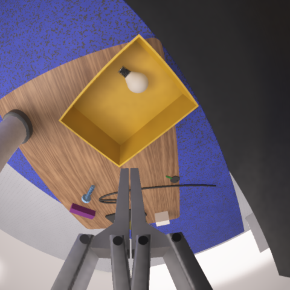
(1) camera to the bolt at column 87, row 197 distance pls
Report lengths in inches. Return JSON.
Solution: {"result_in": 16.6}
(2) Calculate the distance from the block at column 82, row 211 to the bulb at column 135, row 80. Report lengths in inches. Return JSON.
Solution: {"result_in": 17.8}
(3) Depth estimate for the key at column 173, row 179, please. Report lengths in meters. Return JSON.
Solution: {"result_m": 0.429}
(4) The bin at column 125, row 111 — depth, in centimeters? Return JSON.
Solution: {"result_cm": 30.2}
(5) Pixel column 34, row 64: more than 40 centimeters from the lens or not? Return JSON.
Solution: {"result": false}
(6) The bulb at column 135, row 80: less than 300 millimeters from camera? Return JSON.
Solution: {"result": true}
